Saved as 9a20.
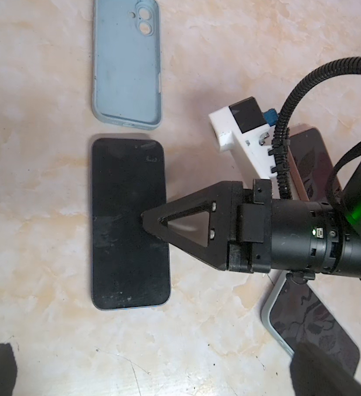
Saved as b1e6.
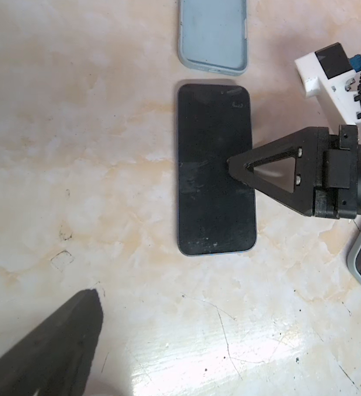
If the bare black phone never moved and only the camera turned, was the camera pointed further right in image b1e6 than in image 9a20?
No
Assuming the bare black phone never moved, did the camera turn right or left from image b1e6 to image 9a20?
Right
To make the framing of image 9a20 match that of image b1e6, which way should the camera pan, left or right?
Left
